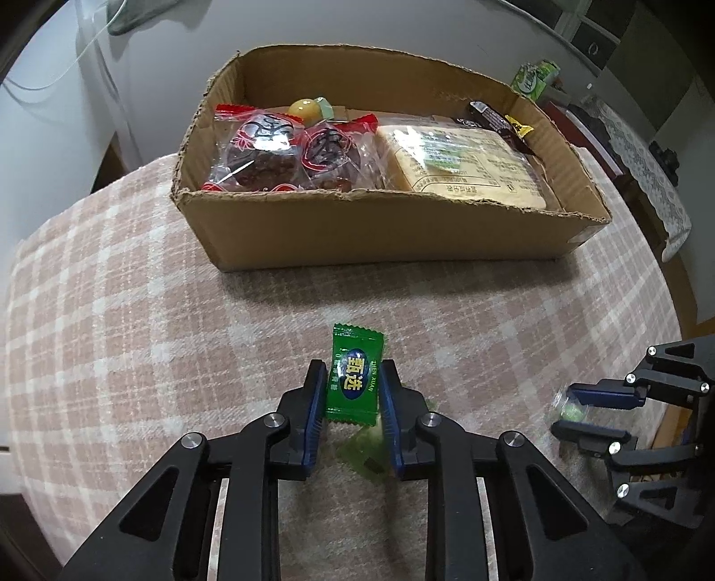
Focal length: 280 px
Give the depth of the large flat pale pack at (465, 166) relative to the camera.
138 millimetres
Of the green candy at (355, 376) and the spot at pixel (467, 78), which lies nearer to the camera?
the green candy at (355, 376)
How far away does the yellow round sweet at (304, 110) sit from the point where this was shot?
159 millimetres
